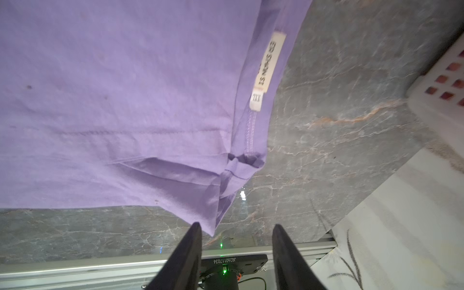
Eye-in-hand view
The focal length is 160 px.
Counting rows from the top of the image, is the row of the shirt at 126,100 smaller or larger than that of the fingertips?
The row number is smaller for the shirt at 126,100.
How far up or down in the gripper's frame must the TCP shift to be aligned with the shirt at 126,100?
For the arm to point straight at the shirt at 126,100, its up/down shift in the gripper's own frame is 6.1 centimetres up.
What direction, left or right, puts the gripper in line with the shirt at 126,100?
Left!
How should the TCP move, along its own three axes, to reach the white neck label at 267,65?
Move 2.4 centimetres to the right, 8.0 centimetres up and 7.7 centimetres forward.
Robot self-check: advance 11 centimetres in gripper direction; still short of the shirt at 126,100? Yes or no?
No
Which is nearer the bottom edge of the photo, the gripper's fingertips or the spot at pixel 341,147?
The gripper's fingertips are nearer the bottom of the photo than the spot at pixel 341,147.
